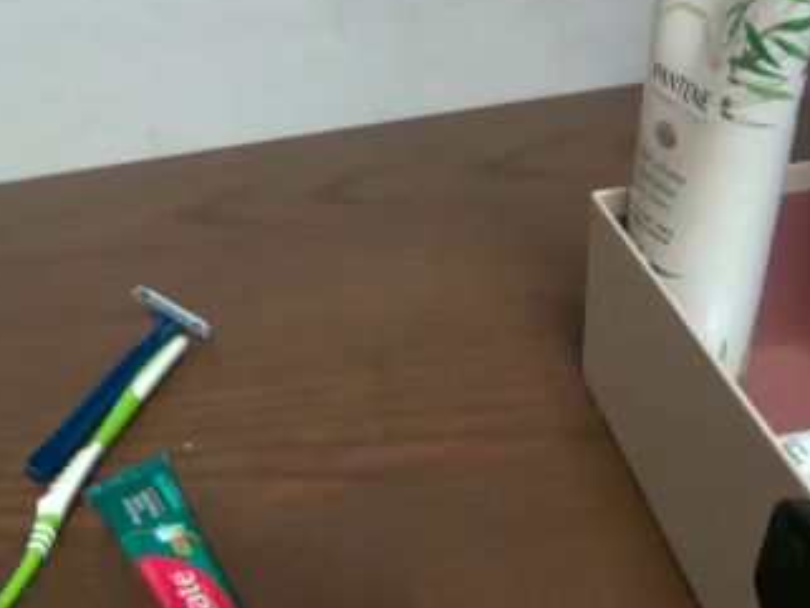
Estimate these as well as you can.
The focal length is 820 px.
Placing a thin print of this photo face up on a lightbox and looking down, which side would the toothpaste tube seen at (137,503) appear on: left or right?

Left.

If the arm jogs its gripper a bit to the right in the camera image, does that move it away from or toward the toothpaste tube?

Away from.

